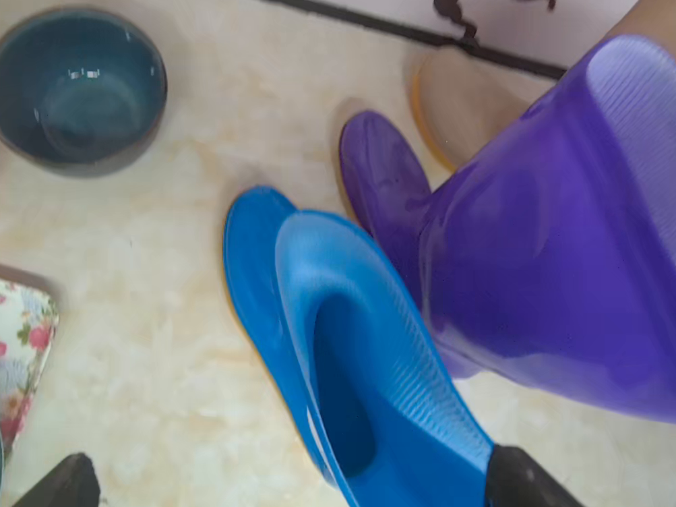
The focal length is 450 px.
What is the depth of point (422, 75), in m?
0.480
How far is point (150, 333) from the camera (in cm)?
38.6
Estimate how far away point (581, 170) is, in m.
0.200
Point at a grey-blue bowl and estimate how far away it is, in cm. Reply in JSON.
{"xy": [76, 86], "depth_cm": 41.3}
